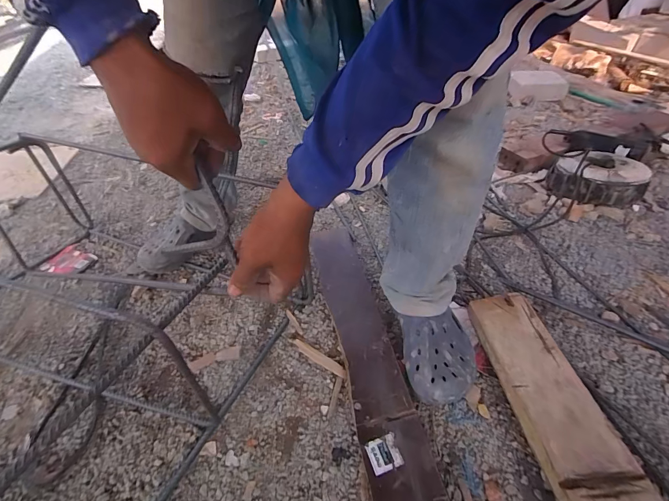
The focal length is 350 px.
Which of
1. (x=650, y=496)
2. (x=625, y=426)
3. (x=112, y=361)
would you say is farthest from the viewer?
(x=112, y=361)

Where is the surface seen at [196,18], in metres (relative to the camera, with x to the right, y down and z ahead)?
(-0.184, -0.310, 0.471)

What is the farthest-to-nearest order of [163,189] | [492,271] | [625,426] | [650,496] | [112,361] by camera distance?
[163,189], [492,271], [112,361], [625,426], [650,496]

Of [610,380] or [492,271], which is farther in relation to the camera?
[492,271]

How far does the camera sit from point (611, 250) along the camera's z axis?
0.762m

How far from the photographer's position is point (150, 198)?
1.085 m

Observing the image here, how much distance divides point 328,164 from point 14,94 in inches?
105.87

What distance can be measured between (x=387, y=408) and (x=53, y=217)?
1075 mm

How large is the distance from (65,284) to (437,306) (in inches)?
32.13

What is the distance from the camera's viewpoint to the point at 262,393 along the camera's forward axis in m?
0.577

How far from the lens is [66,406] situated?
1.864 feet

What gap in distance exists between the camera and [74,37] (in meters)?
0.232

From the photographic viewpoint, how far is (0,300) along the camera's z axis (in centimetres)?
77.7

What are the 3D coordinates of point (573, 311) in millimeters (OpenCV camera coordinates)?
(440, 112, 651)

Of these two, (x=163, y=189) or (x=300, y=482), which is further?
(x=163, y=189)

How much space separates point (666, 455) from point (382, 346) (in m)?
0.397

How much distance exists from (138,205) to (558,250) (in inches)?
44.34

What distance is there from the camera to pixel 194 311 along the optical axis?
0.716 meters

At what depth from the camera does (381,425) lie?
49.8 centimetres

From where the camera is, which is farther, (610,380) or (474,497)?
(610,380)

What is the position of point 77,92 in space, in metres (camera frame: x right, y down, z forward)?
(-1.557, -0.958, 2.144)

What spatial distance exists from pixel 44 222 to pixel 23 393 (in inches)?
23.84

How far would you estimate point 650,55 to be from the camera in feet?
5.880
